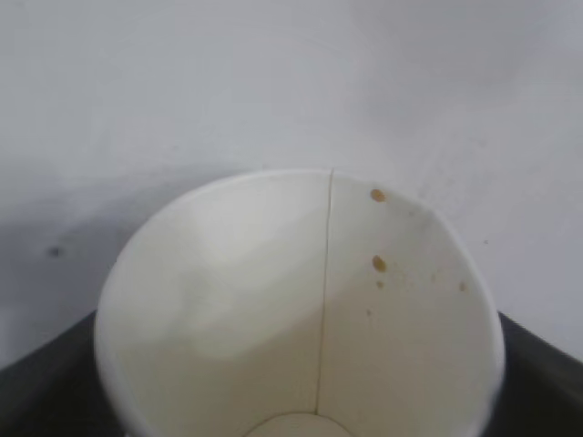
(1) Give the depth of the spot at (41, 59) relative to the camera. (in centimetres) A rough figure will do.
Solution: 15
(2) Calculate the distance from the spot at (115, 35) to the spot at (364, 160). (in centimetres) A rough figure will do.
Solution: 10
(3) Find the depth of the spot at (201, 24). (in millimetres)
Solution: 151
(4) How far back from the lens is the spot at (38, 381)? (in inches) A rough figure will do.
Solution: 3
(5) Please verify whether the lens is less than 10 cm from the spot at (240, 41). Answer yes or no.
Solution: no
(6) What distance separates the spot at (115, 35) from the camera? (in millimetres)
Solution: 152
